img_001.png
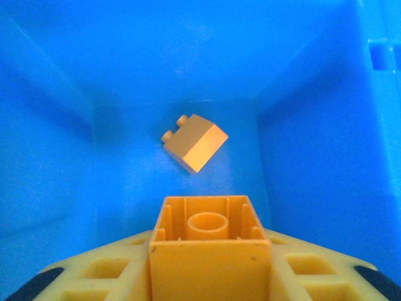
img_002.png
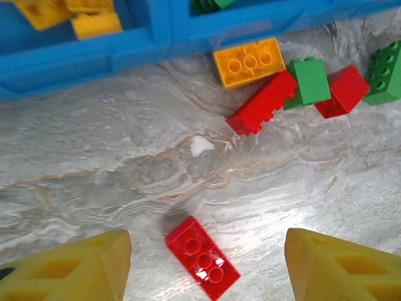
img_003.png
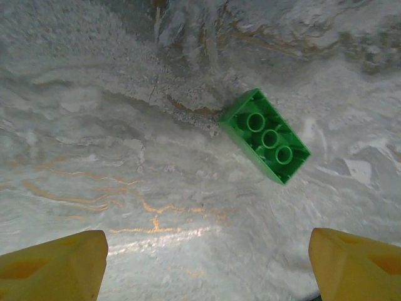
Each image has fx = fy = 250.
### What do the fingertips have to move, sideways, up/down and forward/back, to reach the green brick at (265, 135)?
4.2 cm to the right, 0.6 cm up and 9.6 cm forward

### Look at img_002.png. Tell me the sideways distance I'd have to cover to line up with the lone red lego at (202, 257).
0.3 cm to the left

